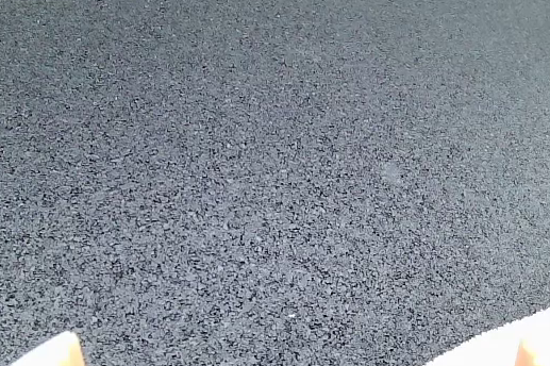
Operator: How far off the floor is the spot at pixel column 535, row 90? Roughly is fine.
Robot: It's 0 millimeters up.
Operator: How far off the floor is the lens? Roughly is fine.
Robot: The camera is at 196 millimeters.
